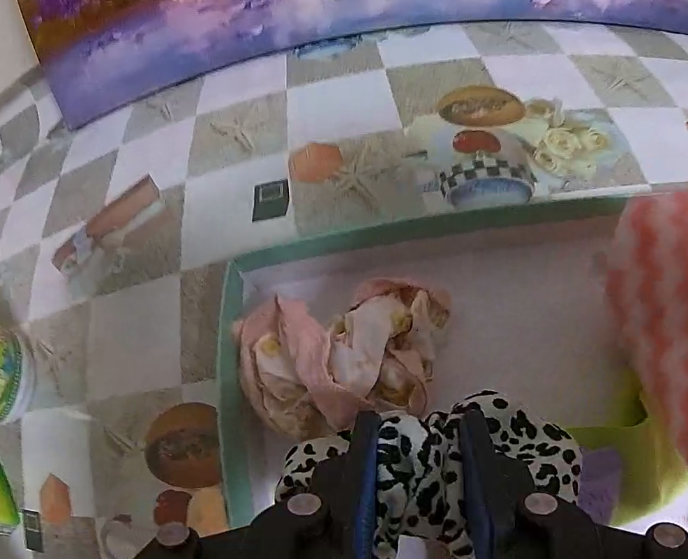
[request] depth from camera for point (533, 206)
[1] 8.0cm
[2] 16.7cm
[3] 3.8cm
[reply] 2
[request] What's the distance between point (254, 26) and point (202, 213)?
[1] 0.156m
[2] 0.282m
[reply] 1
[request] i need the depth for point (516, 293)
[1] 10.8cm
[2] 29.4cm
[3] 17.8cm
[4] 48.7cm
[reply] 3
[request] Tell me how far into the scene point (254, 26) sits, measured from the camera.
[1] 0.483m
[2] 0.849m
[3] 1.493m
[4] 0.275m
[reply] 4
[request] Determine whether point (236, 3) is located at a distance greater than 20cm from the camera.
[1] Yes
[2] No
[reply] 1
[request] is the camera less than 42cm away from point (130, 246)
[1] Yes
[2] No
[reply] 1
